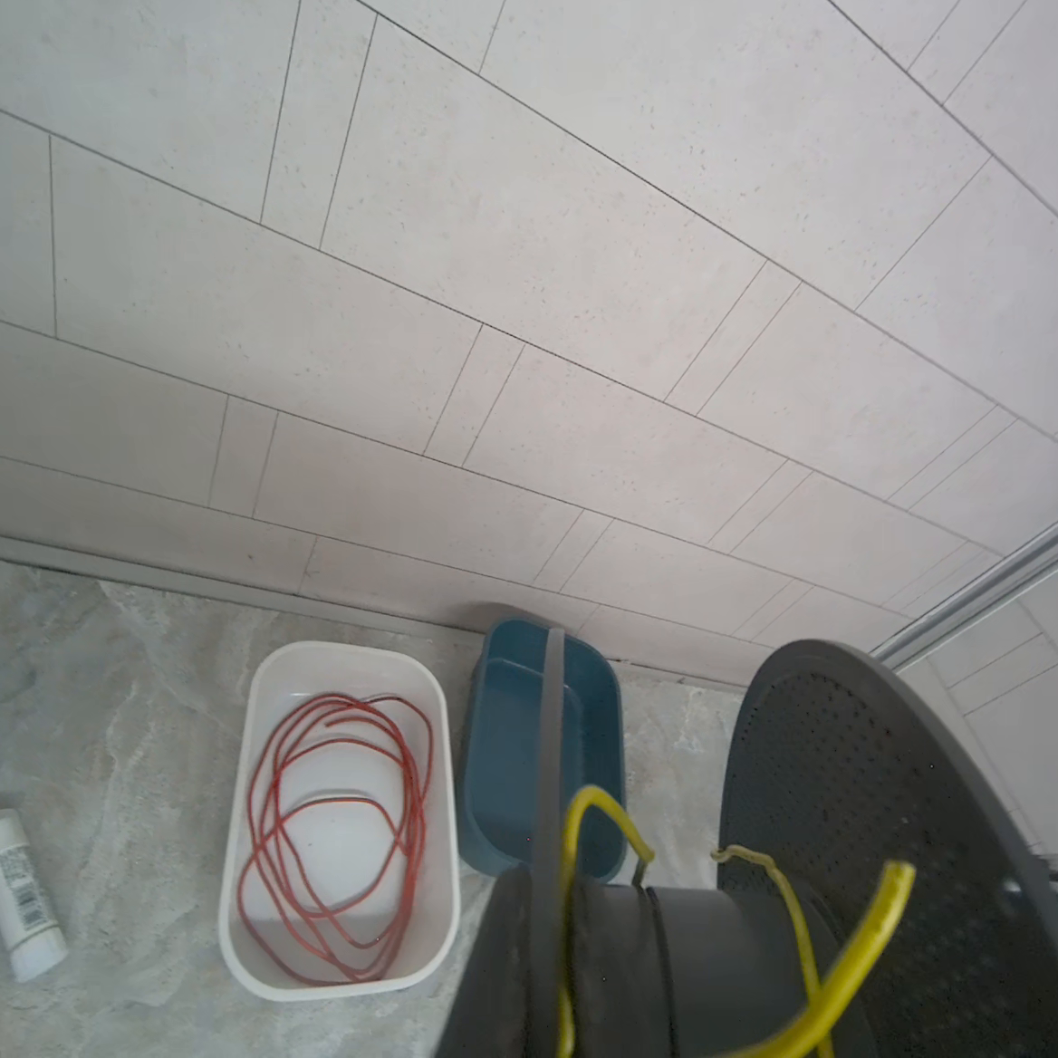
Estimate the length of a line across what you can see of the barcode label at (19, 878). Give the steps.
Physical size: about 5.0 cm
Edge pixels: (9, 848), (38, 928)
Size in pixels = sqrt((38 - 9)^2 + (928 - 848)^2) = 85 px
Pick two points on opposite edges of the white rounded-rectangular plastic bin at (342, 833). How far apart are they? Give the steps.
Physical size: about 17.0 cm
Edge pixels: (231, 821), (454, 821)
Size in pixels = 454 - 231 = 223 px
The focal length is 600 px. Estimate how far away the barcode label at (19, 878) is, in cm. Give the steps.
Depth = focal length * physical size / size in pixels = 600 * 5.0 / 85 = 35.3 cm
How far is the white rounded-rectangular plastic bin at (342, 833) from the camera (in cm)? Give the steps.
Depth = focal length * physical size / size in pixels = 600 * 17.0 / 223 = 45.7 cm
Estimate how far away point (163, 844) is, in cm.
44.1
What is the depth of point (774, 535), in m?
0.688
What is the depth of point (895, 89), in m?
0.384
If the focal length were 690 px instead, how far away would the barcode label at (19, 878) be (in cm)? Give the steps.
Depth = focal length * physical size / size in pixels = 690 * 5.0 / 85 = 40.6 cm
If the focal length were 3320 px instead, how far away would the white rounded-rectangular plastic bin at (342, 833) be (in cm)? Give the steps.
Depth = focal length * physical size / size in pixels = 3320 * 17.0 / 223 = 253.1 cm
